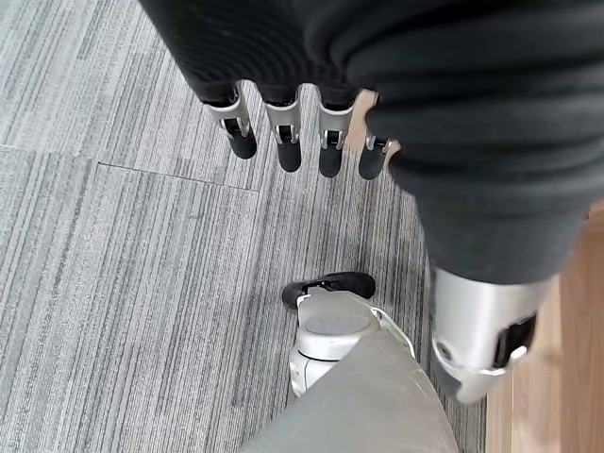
Q: Estimate depth: pixel (22, 380). Round it. Spell it out.
A: Forty-nine centimetres
Q: What's the extra depth of pixel (377, 373) beyond pixel (429, 176)? Round it. Spell it out.
A: Twelve centimetres
Q: Does pixel (328, 374) or pixel (249, 58) sit farther from the camera?
A: Pixel (328, 374)
